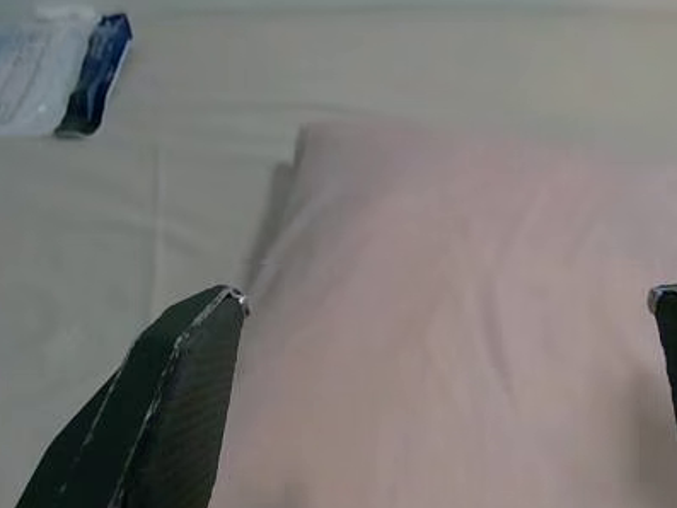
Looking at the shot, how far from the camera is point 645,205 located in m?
0.358

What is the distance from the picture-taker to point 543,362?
30.5 centimetres

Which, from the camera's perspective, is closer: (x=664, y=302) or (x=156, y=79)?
(x=664, y=302)

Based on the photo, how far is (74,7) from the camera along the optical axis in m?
0.806

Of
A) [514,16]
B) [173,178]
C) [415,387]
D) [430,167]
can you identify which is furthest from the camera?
[514,16]

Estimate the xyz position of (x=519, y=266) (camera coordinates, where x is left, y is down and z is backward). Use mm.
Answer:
(-89, 6, -337)

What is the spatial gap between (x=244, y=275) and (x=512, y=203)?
0.888 ft

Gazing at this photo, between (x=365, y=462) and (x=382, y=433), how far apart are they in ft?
0.045

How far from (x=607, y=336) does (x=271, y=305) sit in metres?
0.171

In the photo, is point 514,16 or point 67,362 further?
point 514,16

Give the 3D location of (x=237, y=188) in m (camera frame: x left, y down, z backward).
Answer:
(0.090, -0.059, -0.641)

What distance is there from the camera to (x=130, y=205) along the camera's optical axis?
63.7cm

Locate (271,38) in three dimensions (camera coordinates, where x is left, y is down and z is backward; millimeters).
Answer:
(74, -243, -789)

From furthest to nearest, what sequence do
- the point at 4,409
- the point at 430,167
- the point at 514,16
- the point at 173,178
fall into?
the point at 514,16
the point at 173,178
the point at 4,409
the point at 430,167

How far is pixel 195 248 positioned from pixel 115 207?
0.308 feet

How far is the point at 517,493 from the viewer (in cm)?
27.5

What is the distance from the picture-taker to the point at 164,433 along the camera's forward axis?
0.079 metres

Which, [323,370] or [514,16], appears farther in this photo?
[514,16]

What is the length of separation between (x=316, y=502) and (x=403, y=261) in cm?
12.3

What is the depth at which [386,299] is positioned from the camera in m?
0.339

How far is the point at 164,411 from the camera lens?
0.260 feet

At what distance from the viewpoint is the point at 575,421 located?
28.8 cm

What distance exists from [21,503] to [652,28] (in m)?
0.886
